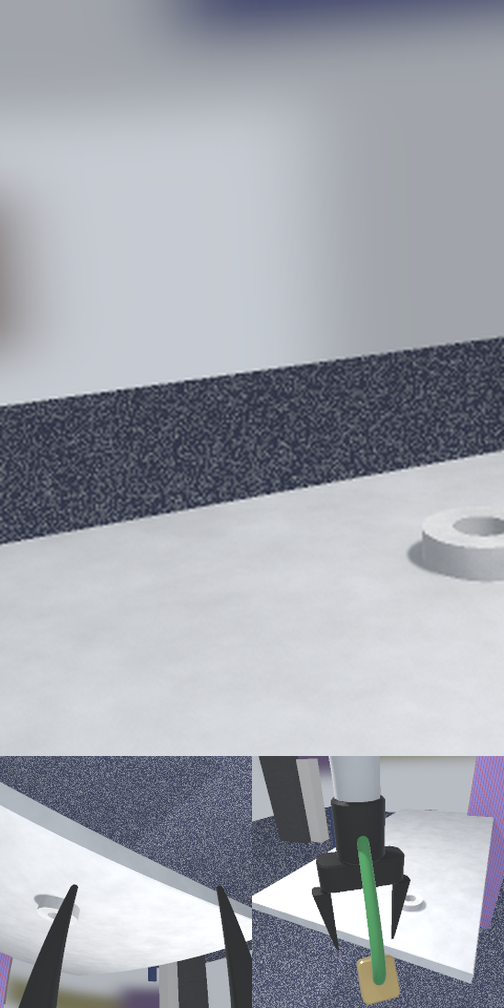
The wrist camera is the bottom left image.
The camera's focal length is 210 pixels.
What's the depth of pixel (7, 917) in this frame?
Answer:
approx. 17.2 inches
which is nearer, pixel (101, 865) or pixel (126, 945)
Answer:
pixel (101, 865)
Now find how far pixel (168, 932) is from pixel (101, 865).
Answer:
approx. 9.2 inches
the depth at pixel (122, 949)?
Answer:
approx. 21.1 inches
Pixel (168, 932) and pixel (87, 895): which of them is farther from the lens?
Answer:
pixel (168, 932)
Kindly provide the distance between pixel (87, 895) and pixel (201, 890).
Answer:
approx. 6.2 inches
